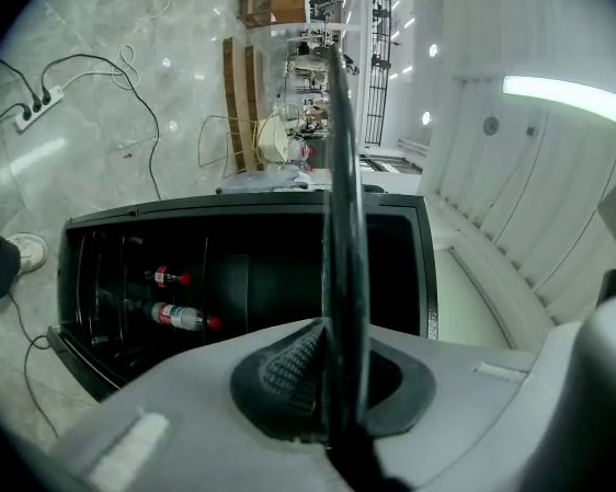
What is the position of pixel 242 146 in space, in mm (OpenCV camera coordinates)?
(-686, -1015, 1498)

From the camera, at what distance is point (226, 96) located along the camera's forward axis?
44.09 inches

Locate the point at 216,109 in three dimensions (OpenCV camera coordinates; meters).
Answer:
(-0.792, -1.130, 1.054)

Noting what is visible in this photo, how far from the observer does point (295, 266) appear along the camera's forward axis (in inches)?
18.42

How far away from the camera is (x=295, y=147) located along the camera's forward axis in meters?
1.869

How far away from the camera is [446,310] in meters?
1.150

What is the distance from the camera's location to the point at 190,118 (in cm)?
83.0

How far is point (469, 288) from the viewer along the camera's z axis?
1.257 metres

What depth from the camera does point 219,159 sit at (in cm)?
127.1

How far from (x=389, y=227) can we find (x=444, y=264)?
192.8 centimetres

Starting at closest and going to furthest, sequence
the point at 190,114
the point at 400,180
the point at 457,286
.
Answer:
the point at 190,114 → the point at 457,286 → the point at 400,180

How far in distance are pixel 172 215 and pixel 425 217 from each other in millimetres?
392

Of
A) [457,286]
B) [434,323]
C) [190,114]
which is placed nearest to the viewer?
[434,323]

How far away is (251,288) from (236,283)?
0.050 meters

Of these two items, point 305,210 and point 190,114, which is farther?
point 190,114

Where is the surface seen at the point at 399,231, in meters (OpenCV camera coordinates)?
(0.140, -0.021, 0.231)

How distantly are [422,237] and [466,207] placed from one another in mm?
2519

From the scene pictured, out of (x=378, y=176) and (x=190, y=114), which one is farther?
(x=378, y=176)

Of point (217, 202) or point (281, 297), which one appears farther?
point (281, 297)

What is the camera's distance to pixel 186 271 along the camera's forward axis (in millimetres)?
431

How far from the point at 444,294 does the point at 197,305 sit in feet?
6.066

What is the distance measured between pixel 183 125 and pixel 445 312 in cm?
247.7

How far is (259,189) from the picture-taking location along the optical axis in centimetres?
131.0
